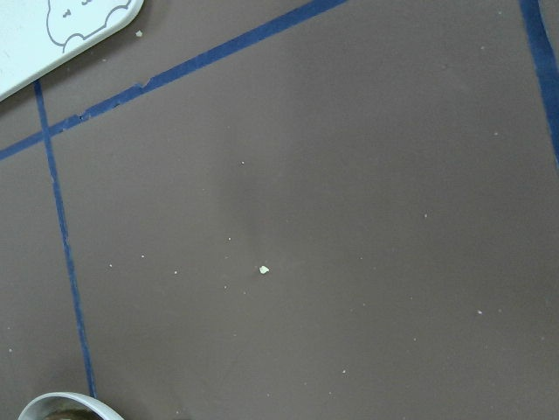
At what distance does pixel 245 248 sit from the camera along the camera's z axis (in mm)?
295

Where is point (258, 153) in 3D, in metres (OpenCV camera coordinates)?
(-0.015, -0.039, 0.286)

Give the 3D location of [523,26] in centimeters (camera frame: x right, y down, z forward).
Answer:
(12.8, -9.6, 21.2)

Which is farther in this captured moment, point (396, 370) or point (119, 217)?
point (119, 217)

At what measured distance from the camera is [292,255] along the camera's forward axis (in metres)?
0.28

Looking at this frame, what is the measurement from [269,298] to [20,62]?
332mm

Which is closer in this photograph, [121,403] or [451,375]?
[451,375]

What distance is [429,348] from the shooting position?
242 millimetres

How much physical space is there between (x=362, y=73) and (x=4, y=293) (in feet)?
1.41

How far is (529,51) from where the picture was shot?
211 millimetres

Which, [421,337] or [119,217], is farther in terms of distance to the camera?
[119,217]

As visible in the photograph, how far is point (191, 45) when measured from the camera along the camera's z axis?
30.7 cm

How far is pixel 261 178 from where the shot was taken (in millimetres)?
286

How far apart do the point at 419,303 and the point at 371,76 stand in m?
0.14

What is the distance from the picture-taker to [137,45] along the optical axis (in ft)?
1.08

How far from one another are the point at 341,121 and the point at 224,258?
132 millimetres

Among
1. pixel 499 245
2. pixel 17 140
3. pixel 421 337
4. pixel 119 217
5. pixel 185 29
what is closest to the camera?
pixel 499 245

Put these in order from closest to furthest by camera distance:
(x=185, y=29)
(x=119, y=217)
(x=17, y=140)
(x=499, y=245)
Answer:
(x=499, y=245) → (x=185, y=29) → (x=119, y=217) → (x=17, y=140)

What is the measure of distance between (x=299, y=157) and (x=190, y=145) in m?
0.09

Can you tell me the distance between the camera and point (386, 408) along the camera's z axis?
0.26 m

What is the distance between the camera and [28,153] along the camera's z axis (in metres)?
0.40

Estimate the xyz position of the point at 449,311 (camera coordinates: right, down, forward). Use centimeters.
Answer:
(9.8, 6.0, 23.6)

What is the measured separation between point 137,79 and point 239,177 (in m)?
0.13
